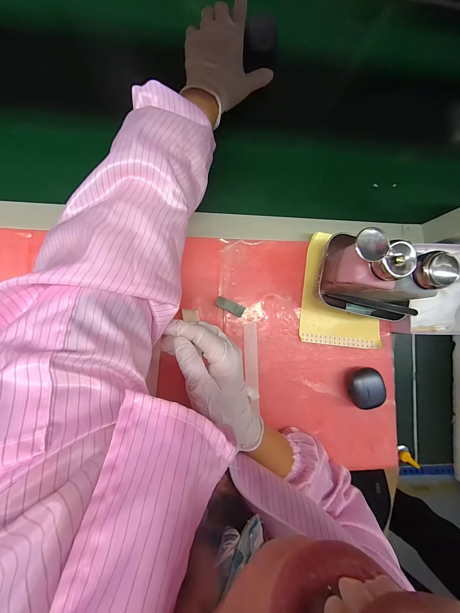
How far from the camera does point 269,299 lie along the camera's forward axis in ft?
1.191

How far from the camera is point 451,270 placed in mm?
260

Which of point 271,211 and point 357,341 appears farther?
point 271,211

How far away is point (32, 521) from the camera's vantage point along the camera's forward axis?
94mm

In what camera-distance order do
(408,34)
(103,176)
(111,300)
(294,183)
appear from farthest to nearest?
(294,183), (408,34), (103,176), (111,300)

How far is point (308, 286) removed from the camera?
36.7 centimetres

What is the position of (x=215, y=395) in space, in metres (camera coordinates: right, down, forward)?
(-0.013, 0.082, 0.227)

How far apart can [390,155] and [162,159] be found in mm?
584

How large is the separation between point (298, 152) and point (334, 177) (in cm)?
13.6

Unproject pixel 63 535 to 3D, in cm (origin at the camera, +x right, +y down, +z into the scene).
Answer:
(-6.4, 8.8, 9.4)

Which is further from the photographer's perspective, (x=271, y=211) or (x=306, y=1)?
(x=271, y=211)

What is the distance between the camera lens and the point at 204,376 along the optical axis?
0.225 meters

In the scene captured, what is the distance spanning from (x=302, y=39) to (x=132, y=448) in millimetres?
860

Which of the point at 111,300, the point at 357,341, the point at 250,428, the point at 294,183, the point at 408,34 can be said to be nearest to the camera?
the point at 111,300

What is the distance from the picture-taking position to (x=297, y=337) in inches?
14.35

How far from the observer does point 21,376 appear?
0.127 m

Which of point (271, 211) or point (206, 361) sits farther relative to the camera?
point (271, 211)

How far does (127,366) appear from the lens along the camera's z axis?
6.31 inches

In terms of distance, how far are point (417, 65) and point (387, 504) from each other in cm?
90.3

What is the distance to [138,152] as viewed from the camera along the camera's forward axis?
20.7cm

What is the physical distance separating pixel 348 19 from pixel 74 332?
0.793m

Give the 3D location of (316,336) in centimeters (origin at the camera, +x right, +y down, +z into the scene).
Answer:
(12.9, 4.4, 36.6)

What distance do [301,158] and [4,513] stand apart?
2.820 ft
